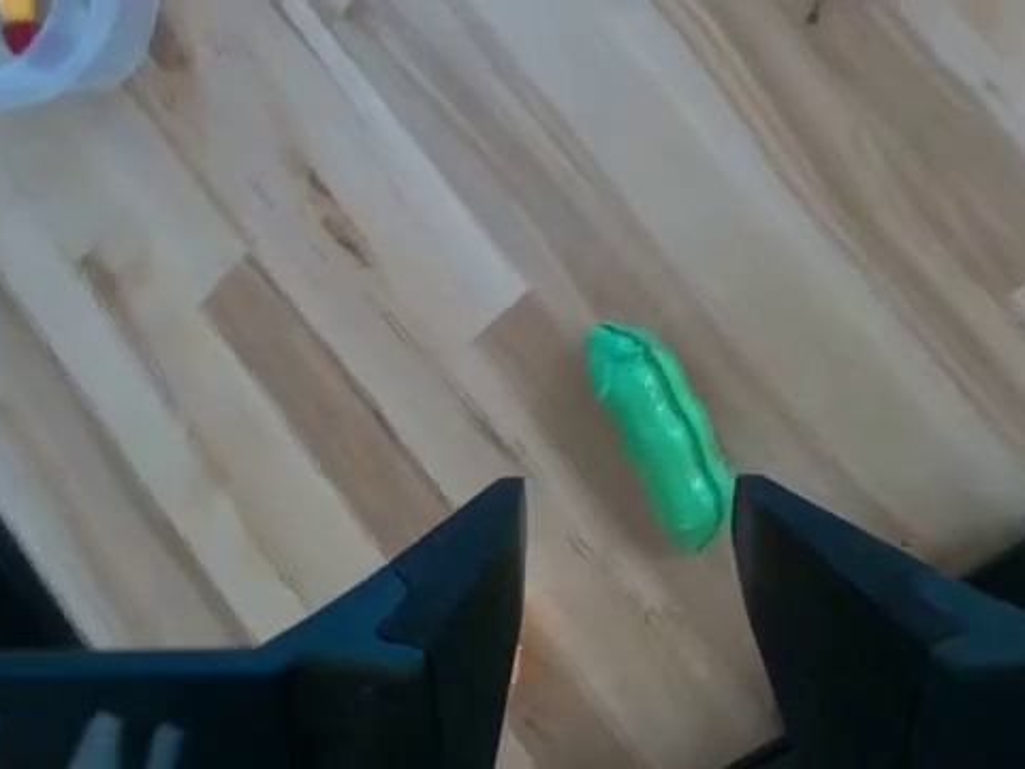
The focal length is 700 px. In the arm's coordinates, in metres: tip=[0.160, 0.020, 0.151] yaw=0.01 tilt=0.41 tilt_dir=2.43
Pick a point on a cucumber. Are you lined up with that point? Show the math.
Cucumber: at (656, 436)
Spot straight below the gripper: (736, 399)
Gap right in the image: about -0.025 m
Gap up in the image: about -0.012 m
Image right, in the arm's axes = (cos(yaw), sin(yaw)) = (cos(0.01), sin(0.01)) = (1.000, 0.010)
Image up, in the arm's axes = (-sin(yaw), cos(yaw)) = (-0.010, 1.000)
Move = gap right * image right + gap up * image up = -0.025 * (1.000, 0.010) + (-0.012) * (-0.010, 1.000) = (-0.025, -0.012) m
Target = tip + move = (0.160, 0.020) + (-0.025, -0.012) = (0.135, 0.008) m
Distance to move = sqrt((-0.025)^2 + (-0.012)^2) = 0.028 m
Lined up (within 0.02 m)? 0.028 >= 0.02, so no
